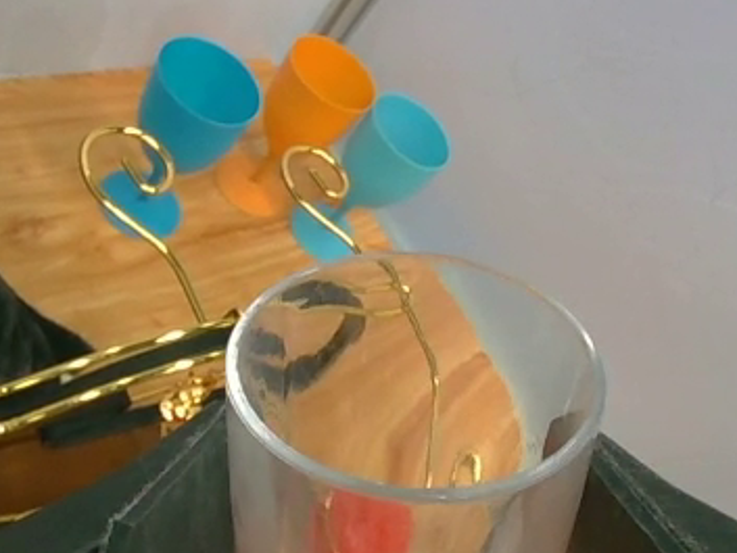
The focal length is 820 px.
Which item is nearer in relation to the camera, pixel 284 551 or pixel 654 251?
pixel 284 551

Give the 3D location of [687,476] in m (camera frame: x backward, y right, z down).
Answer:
(-0.791, 0.320, 0.201)

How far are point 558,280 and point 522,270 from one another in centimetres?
4.3

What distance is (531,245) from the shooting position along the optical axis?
0.85 meters

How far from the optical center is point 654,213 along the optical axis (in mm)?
754

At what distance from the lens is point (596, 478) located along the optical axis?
11.1 cm

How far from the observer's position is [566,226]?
32.23 inches

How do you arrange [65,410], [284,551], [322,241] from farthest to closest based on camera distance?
[322,241] → [65,410] → [284,551]

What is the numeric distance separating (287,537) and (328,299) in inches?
1.75

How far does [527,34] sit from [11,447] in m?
0.58

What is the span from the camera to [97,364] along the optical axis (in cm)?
32.8

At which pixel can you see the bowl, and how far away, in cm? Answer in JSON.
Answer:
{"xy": [414, 529], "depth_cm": 9.9}

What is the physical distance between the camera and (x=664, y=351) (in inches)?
30.64

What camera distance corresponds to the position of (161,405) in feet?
1.35

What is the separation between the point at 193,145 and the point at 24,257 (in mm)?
163

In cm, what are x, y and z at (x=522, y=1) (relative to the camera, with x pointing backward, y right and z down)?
(-79.5, 14.9, -26.4)

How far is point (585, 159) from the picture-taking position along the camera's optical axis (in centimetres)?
78.8

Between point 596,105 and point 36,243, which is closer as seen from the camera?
point 36,243
